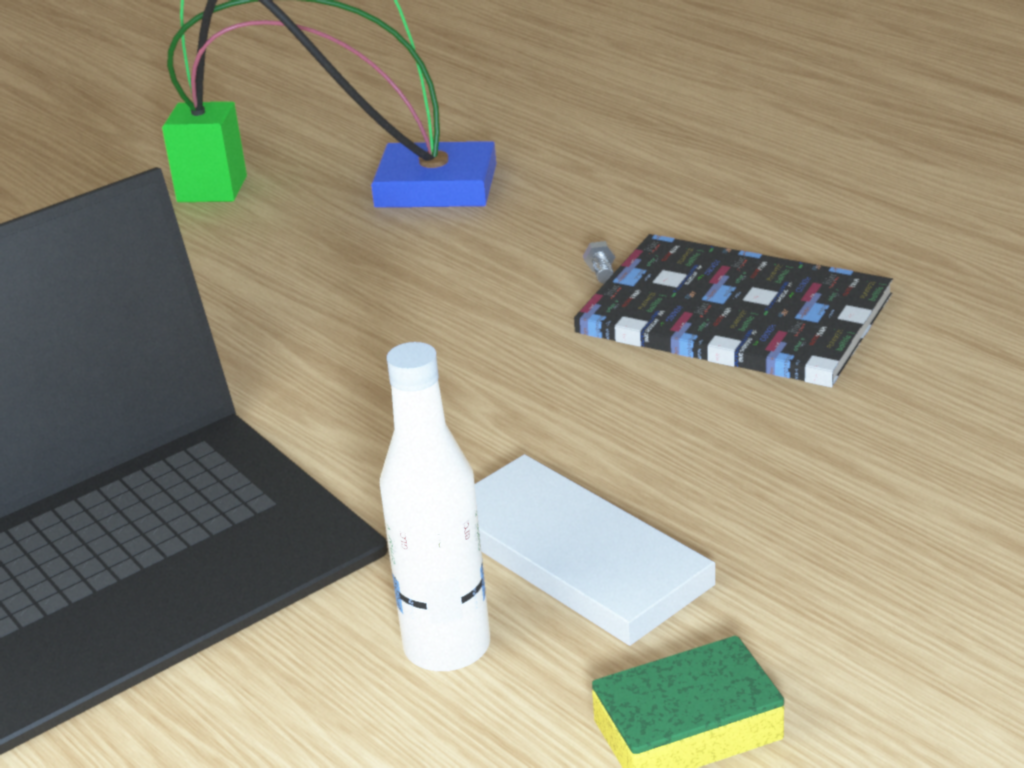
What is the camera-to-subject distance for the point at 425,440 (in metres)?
1.085

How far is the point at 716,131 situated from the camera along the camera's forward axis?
1.827m

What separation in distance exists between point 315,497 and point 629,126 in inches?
27.34

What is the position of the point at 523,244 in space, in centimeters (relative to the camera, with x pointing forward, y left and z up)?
(165.3, -1.1, 13.2)

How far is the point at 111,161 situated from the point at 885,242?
0.822 m

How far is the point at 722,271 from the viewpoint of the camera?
61.18 inches

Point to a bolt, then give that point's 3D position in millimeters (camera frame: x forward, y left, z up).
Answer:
(600, 260), at (1578, -80, 111)

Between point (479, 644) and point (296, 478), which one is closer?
point (479, 644)

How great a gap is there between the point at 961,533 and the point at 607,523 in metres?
0.253

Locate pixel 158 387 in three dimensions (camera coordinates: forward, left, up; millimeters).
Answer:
(1384, 279, -3)

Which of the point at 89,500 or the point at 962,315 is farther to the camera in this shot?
the point at 962,315

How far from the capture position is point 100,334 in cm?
134.8

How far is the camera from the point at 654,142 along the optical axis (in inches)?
71.48

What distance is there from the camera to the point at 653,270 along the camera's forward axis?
1564 millimetres

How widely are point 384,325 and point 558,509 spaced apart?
13.49 inches

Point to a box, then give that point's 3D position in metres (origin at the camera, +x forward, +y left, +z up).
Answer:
[586,550], at (1.232, -0.052, -0.117)

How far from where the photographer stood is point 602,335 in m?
1.503

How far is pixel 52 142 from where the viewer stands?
1.924 m

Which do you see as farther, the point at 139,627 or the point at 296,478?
the point at 296,478
